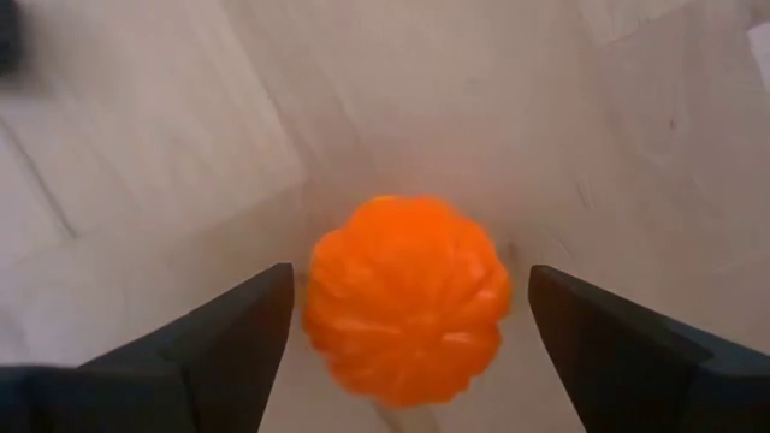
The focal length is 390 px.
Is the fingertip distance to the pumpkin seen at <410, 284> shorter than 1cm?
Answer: no
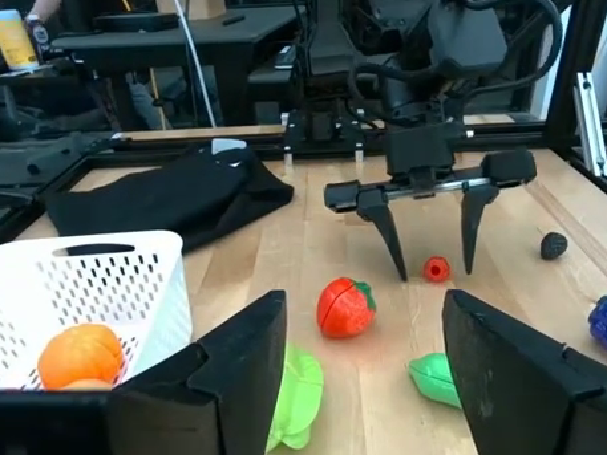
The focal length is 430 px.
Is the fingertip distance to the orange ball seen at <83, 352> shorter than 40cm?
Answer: yes
